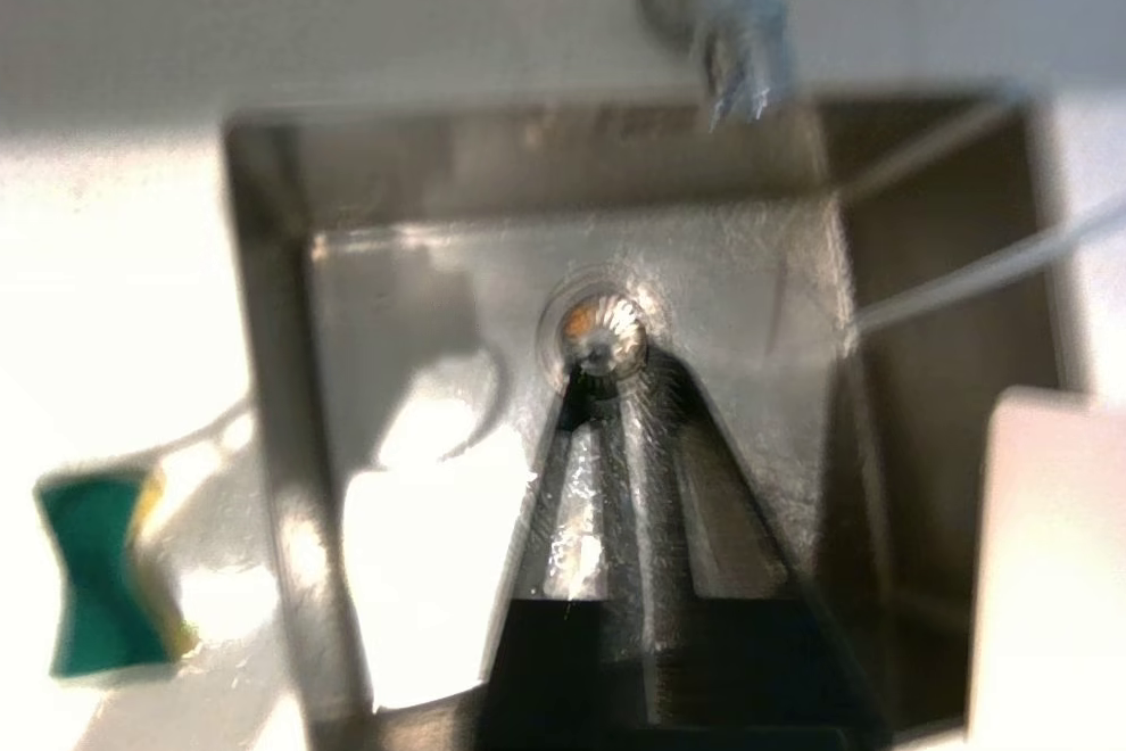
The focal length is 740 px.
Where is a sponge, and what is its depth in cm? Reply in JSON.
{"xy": [121, 629], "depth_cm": 34.8}
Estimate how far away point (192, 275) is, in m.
0.36
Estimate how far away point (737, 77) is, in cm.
35.9
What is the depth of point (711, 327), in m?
0.67
